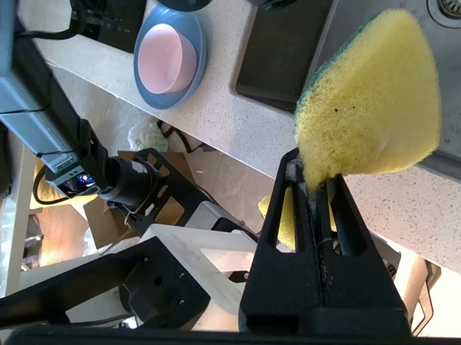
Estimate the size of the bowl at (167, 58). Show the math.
True size ~ 12.2 cm
Edges: (167, 24), (167, 92)
Size in pixels = 92 - 24 = 68 px
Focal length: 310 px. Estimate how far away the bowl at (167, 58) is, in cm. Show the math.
Distance from the camera = focal length * true size / size in pixels = 310 * 12.2 / 68 = 55.6 cm
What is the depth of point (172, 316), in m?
0.271
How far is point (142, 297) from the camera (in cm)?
29.2
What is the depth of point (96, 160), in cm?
50.3
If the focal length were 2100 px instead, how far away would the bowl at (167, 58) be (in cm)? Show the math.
Distance from the camera = focal length * true size / size in pixels = 2100 * 12.2 / 68 = 376.8 cm
